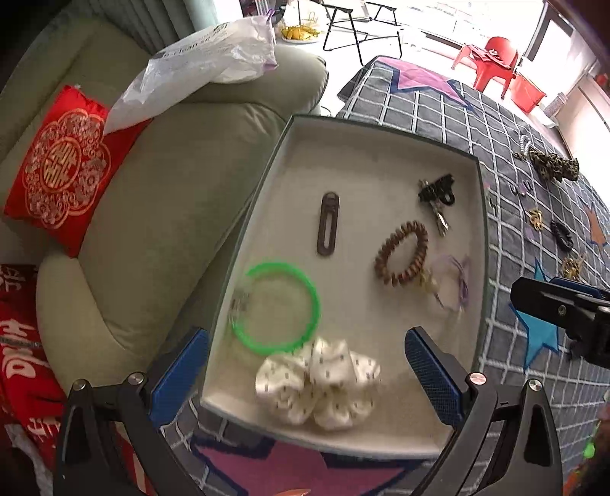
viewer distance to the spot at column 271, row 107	38.8 cm
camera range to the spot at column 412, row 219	20.9 cm
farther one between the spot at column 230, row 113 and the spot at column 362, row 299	the spot at column 230, row 113
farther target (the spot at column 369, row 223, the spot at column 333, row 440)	the spot at column 369, row 223
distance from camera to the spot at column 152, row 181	36.6 cm
